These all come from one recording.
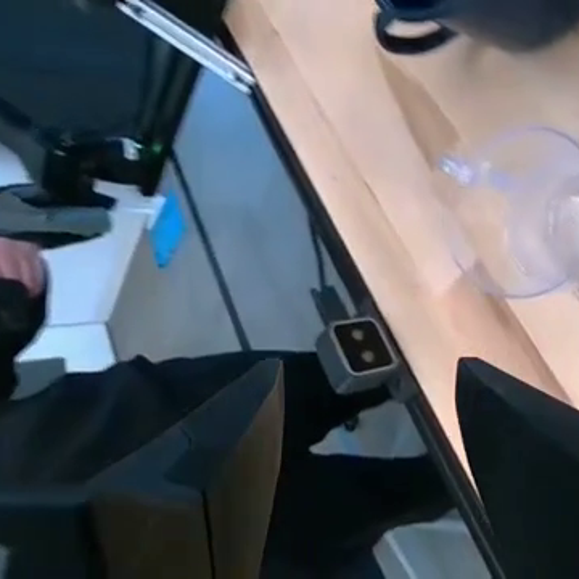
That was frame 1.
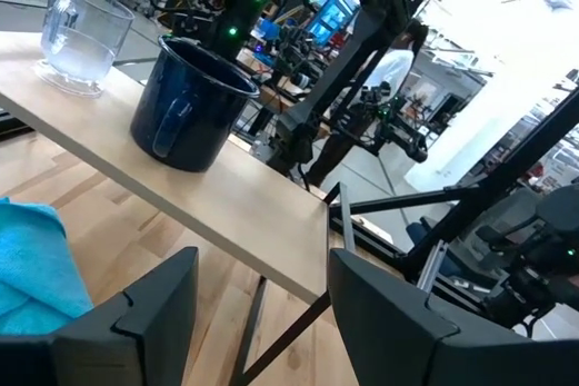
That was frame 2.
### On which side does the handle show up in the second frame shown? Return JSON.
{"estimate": "left"}

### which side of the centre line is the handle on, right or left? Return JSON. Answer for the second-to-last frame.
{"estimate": "right"}

